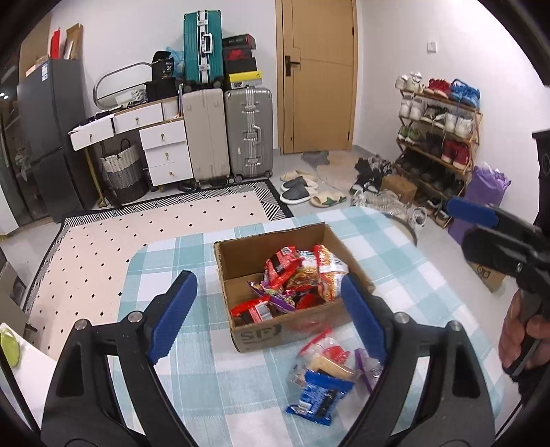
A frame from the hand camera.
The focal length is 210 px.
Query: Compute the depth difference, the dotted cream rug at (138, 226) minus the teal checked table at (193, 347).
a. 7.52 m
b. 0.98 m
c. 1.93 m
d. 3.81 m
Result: b
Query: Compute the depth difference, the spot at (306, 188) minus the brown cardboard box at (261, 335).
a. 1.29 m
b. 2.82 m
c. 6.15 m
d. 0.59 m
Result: a
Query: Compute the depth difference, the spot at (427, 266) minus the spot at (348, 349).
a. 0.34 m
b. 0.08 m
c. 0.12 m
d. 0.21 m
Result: c
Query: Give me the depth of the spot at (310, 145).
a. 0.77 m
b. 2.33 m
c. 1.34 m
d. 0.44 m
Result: b
